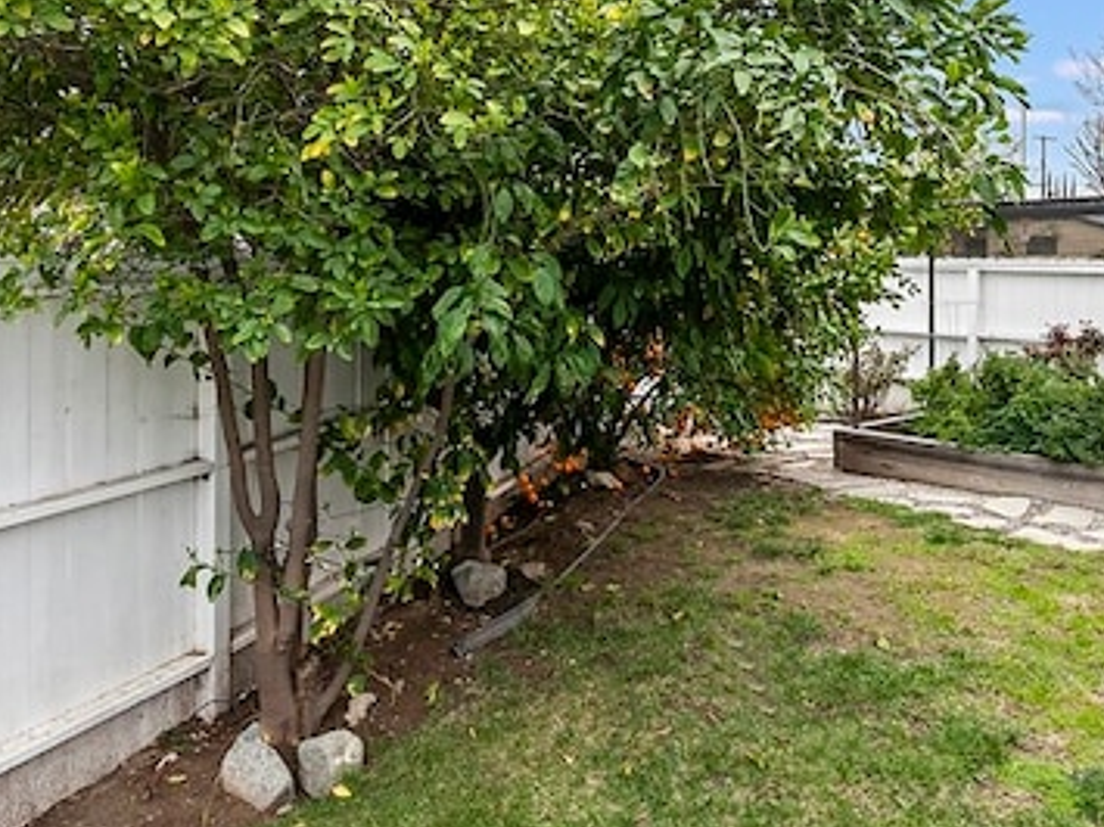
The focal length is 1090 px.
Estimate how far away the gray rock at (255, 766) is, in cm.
304.7
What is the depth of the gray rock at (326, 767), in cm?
312.7
